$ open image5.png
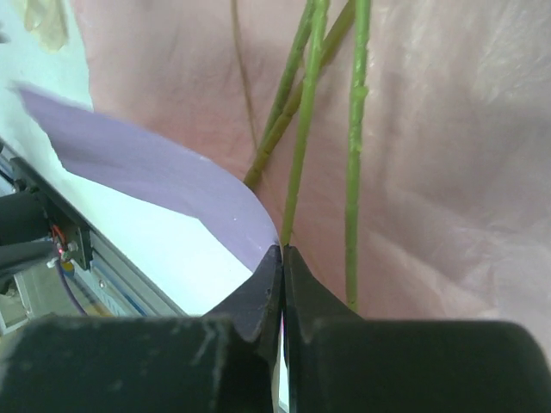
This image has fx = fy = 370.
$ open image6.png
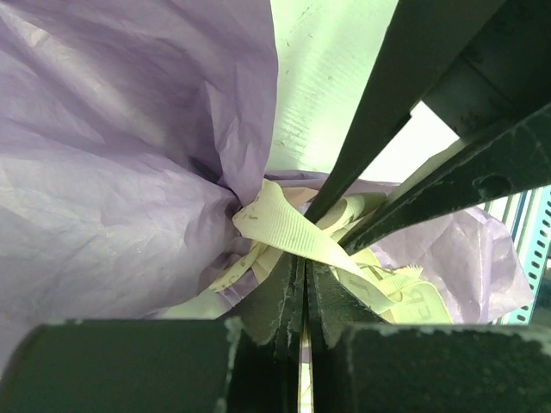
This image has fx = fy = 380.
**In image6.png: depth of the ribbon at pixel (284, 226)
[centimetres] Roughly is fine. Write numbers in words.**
Fourteen centimetres

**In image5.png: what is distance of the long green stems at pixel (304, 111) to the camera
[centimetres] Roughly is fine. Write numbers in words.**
Seventeen centimetres

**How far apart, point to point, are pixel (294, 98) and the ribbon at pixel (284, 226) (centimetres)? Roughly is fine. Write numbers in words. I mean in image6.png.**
Eleven centimetres

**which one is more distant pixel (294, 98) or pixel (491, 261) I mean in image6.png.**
Pixel (491, 261)

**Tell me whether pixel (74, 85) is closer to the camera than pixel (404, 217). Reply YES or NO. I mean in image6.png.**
NO

